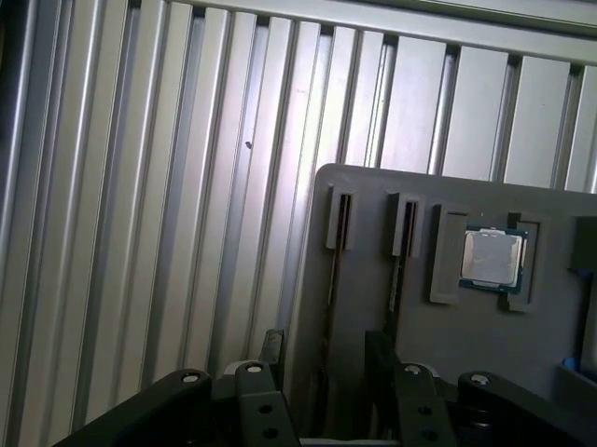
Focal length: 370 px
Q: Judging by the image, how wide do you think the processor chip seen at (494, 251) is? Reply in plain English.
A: In reality, the processor chip seen at (494, 251) is 3.4 centimeters wide.
